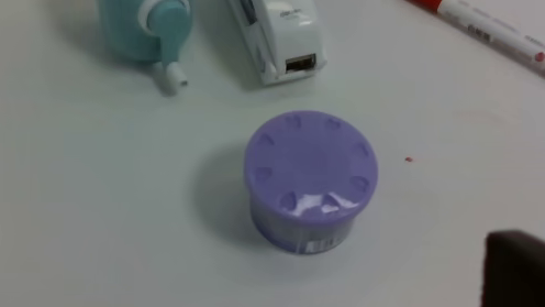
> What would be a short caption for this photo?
Purple-lidded tub and small items on a table
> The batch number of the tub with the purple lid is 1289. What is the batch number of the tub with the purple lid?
1289
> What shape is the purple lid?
The purple lid is round, like a flat disc.
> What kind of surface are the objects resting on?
A smooth, whitish tabletop
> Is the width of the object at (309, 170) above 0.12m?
No
